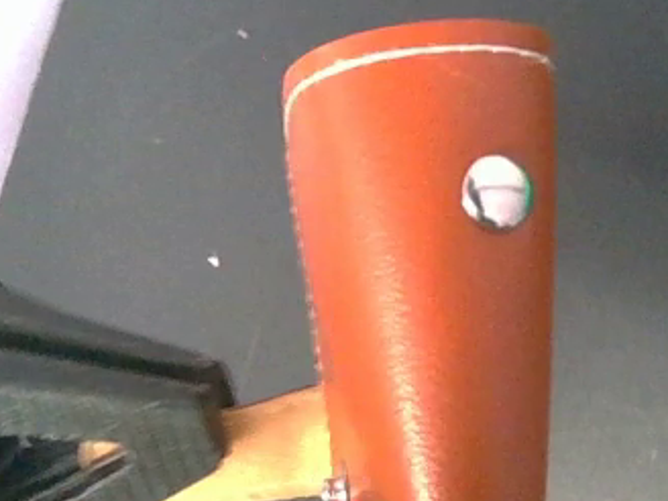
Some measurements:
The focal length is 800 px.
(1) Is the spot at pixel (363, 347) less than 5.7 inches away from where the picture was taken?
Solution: Yes
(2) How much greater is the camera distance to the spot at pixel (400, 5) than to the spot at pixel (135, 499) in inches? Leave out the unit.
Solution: 7.6
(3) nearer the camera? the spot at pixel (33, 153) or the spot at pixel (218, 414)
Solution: spot at pixel (218, 414)
